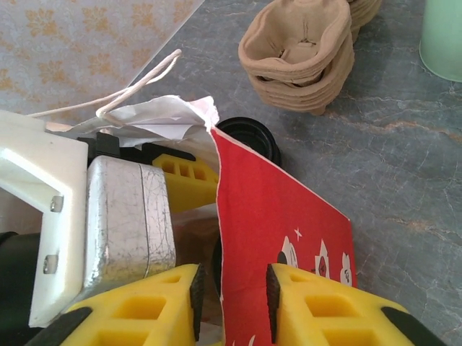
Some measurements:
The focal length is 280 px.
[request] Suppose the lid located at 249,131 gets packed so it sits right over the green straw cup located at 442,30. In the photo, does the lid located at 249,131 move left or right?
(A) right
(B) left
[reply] A
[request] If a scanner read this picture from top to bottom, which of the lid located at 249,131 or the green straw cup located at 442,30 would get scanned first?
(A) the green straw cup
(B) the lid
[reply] A
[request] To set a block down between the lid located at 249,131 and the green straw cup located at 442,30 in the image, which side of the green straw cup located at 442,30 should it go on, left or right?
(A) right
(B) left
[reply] B
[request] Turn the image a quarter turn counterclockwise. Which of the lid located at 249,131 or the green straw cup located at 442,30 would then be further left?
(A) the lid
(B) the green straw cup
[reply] B
